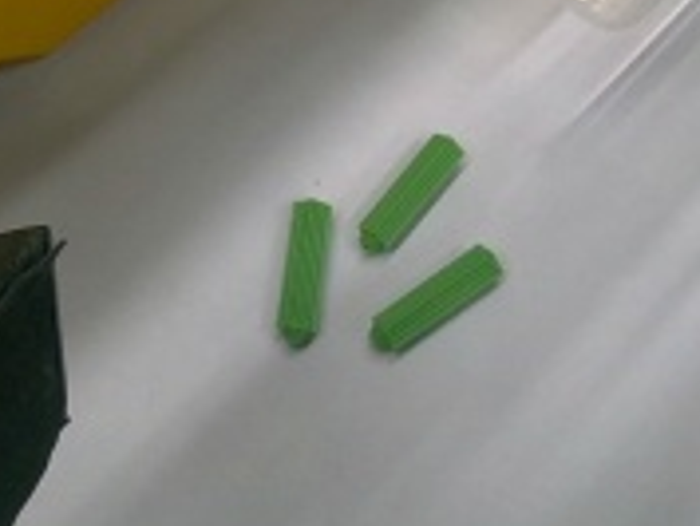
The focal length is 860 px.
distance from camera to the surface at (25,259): 8.7 cm
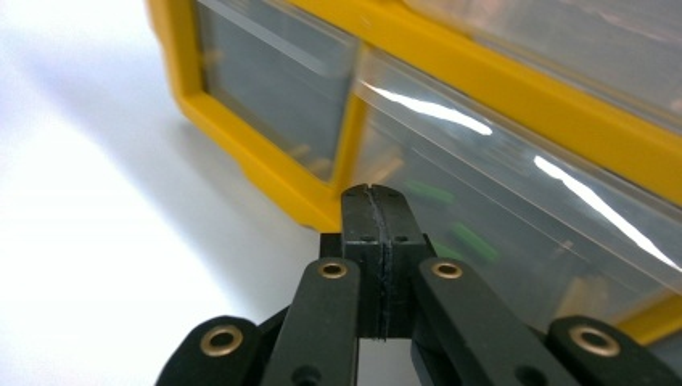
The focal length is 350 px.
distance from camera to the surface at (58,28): 30.3 cm
